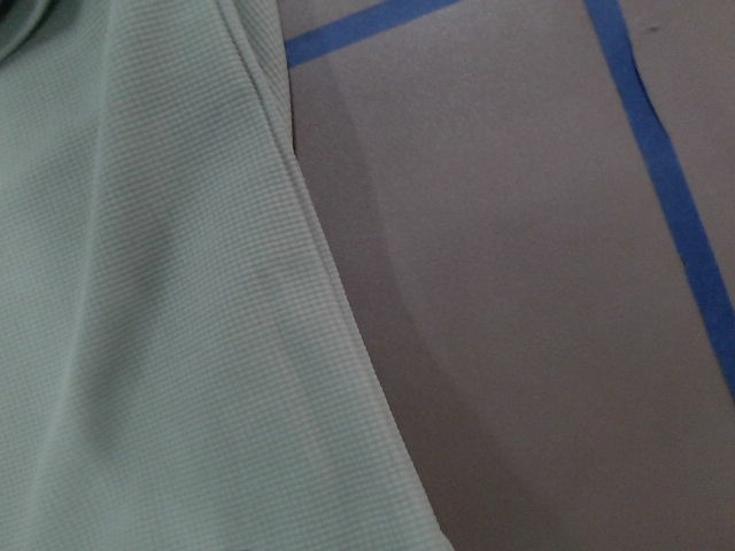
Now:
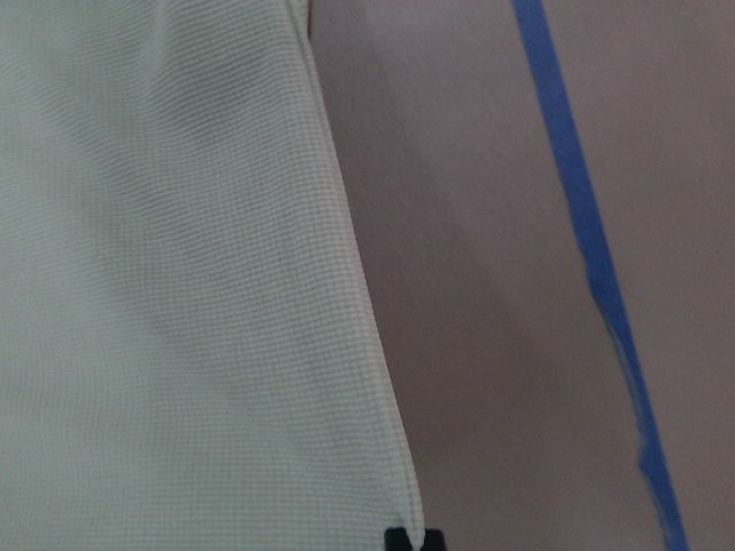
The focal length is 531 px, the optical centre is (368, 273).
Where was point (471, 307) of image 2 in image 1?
[616, 508]
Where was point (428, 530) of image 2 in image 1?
out of view
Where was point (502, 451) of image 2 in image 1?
out of view
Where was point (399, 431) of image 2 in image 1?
out of view
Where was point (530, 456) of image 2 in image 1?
out of view
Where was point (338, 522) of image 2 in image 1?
out of view
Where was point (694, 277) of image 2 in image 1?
out of view
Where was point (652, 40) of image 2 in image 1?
out of view
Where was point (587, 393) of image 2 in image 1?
out of view
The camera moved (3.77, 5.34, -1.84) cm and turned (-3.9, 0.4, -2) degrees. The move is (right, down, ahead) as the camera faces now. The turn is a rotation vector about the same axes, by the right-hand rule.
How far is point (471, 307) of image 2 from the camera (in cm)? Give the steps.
Same point in image 1: (616, 508)
Lens distortion: small
Without the rotation = (616, 508) rotated by (3.9, -0.4, 2) degrees = (597, 473)
Disparity in y = 473 - 307 = 166 px
Pixels from centre = 473 - 273 = 200 px
Depth = (focal length × move down - pixels from centre × move ahead) / disparity = (531 × 5.34 - 200 × (-1.84)) / 166 = (2835.54 - (-368)) / 166 = 3203.54 / 166 = 19.3 cm
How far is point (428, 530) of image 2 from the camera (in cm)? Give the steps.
Same point in image 1: out of view, so can't triangulate
Estimated depth ≈ 15.1 cm
